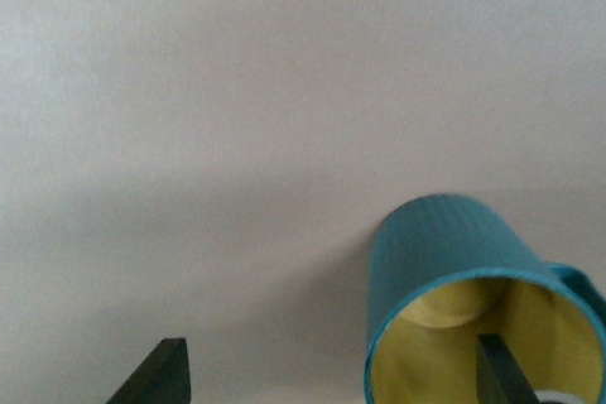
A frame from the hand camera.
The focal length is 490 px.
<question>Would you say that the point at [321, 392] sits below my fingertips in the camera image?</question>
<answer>yes</answer>
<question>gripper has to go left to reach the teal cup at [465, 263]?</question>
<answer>no</answer>
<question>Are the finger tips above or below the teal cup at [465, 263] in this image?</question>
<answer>below</answer>
